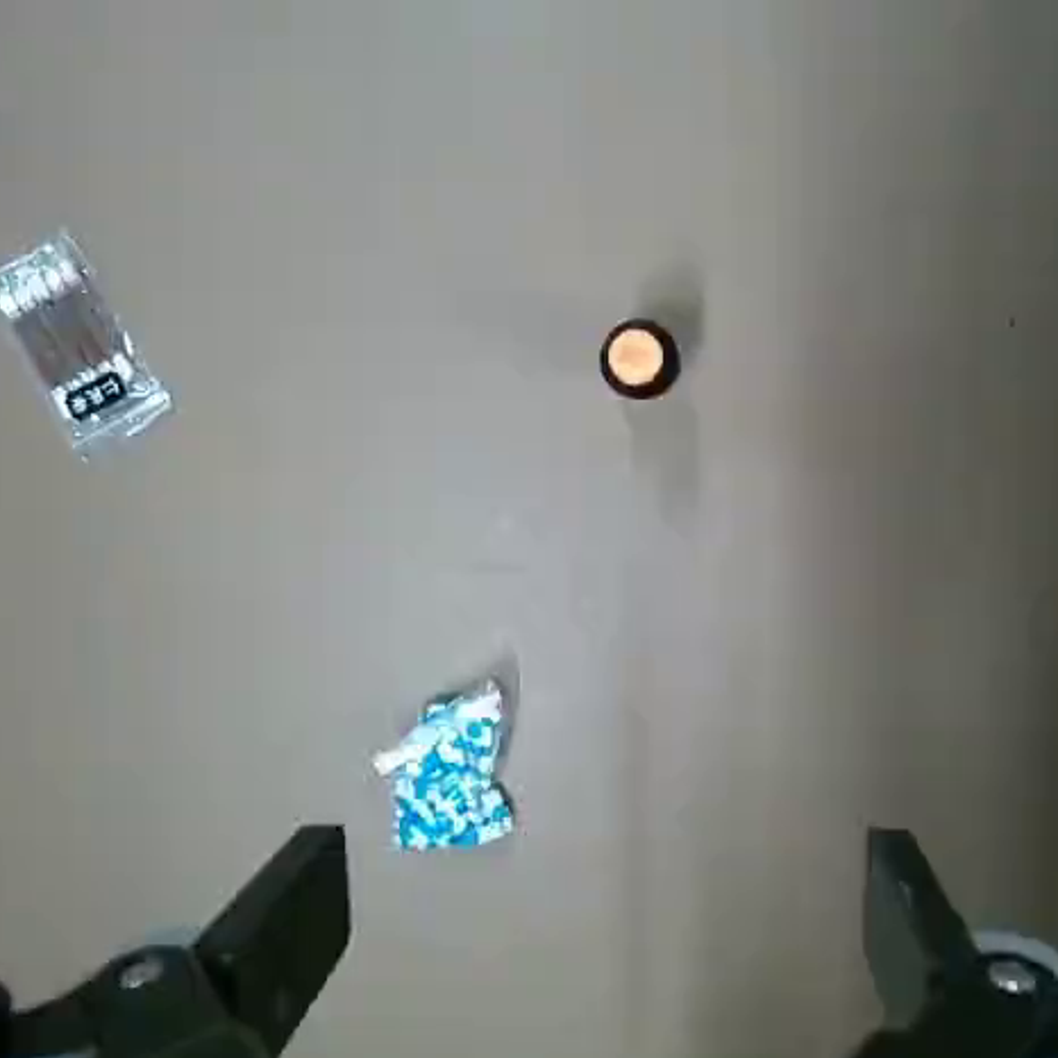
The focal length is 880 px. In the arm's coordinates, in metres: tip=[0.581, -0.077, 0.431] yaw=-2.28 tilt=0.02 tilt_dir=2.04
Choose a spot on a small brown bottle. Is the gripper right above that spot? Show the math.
Small brown bottle: pixel (639, 359)
Spot straight below the gripper: (662, 535)
Gap right in the image ≈ -0.010 m
Gap up in the image ≈ 0.107 m
Image right, in the arm's axes = (cos(yaw), sin(yaw)) = (cos(-2.28), sin(-2.28)) = (-0.651, -0.759)
Image up, in the arm's axes = (-sin(yaw), cos(yaw)) = (0.759, -0.651)
Move = gap right × image right + gap up × image up = -0.010 × (-0.651, -0.759) + 0.107 × (0.759, -0.651) = (0.088, -0.062) m
Goal = tip + move = (0.581, -0.077) + (0.088, -0.062) = (0.669, -0.139) m
Distance to move = √(0.088² + (-0.062)²) = 0.108 m
Lined up (within 0.02 m)? 0.108 ≥ 0.02, so no
